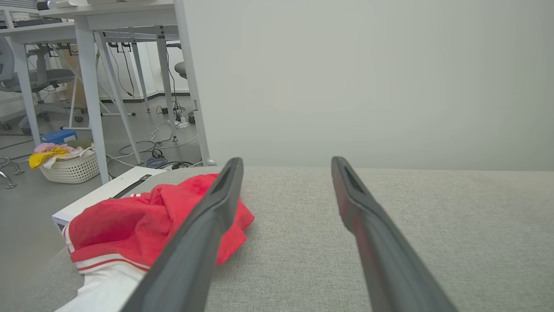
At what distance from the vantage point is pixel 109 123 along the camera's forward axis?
2115 mm

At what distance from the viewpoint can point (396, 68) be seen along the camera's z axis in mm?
578

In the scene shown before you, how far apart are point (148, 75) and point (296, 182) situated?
10.172ft

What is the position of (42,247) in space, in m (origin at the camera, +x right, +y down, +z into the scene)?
(-0.861, 0.339, 0.781)

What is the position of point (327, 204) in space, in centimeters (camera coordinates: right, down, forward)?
(8.0, 7.7, 35.9)

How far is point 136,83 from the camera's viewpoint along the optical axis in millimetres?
2596

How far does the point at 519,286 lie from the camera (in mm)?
226

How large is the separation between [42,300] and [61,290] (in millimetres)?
20

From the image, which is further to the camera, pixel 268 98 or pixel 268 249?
pixel 268 98

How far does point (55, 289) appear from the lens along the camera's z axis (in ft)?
0.837

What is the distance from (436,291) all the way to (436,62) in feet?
2.254

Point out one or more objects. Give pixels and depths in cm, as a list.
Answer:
- garment [140, 225]: 24.6 cm
- laundry basket [69, 165]: 107.0 cm

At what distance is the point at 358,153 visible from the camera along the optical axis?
2.317ft

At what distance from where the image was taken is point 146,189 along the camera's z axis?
450 mm

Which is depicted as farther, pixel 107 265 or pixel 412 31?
pixel 412 31

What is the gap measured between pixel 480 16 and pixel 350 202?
2.347 feet

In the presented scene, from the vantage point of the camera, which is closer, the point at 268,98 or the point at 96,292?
the point at 96,292

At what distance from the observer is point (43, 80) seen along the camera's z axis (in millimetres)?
1805
